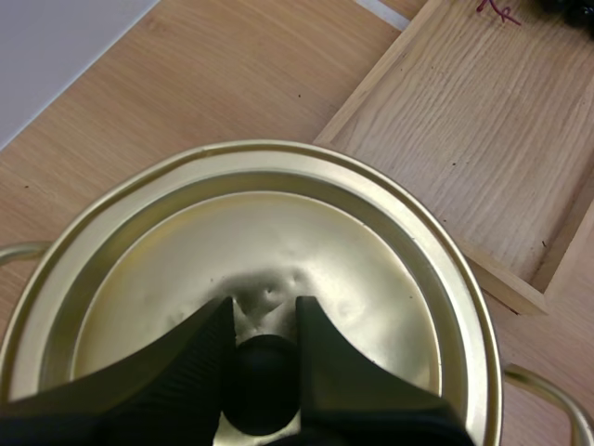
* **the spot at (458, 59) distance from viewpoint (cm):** 24.4
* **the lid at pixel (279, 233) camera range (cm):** 14.3
